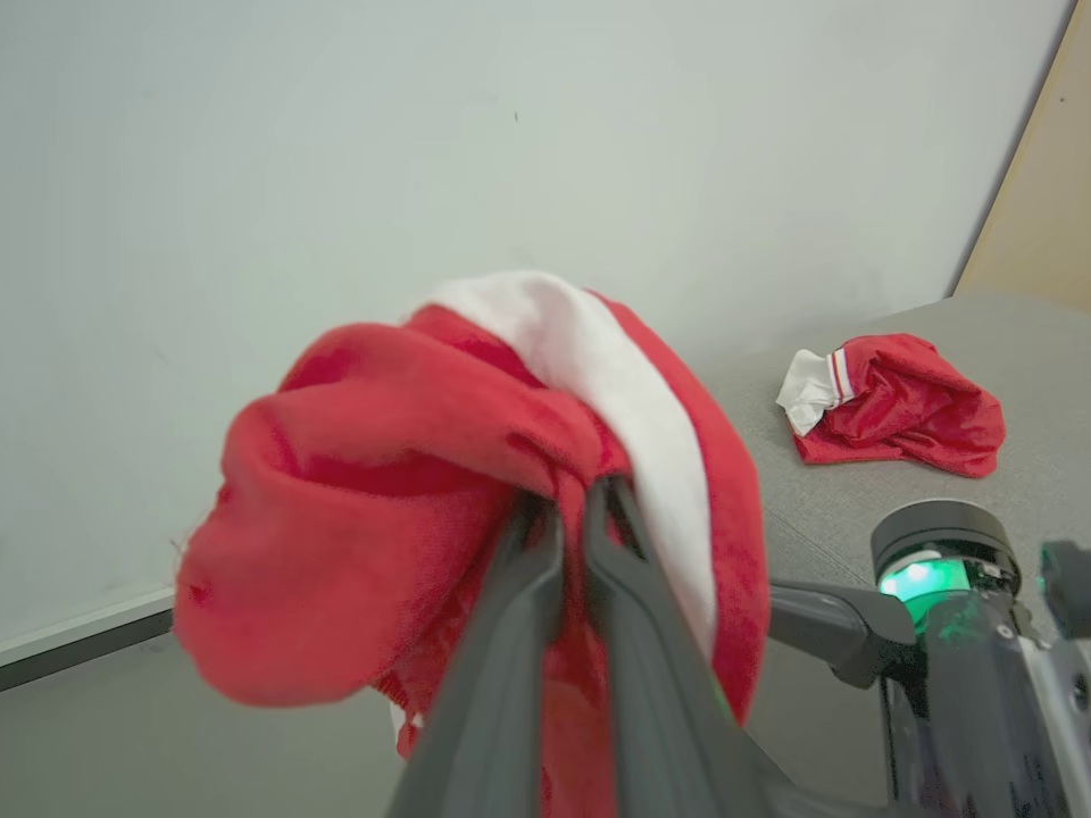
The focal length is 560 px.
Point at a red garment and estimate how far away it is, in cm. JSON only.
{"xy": [909, 412], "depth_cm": 51.2}
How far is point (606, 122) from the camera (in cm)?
71.2
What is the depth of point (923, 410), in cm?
51.5
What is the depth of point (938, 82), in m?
1.055
